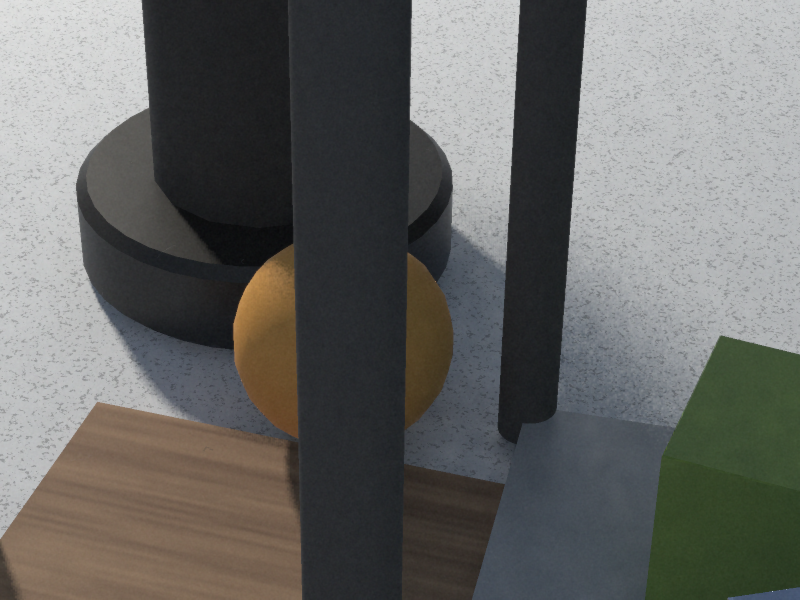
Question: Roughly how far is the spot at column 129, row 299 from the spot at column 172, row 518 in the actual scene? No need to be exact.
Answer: approx 11 centimetres

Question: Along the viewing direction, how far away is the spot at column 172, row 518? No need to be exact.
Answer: It's roughly 58 centimetres from the lens.

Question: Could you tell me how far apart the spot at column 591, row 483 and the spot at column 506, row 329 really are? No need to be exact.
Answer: I'd say 5 centimetres.

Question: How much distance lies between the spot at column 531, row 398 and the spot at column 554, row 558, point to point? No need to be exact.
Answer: About 6 centimetres, straight-line.

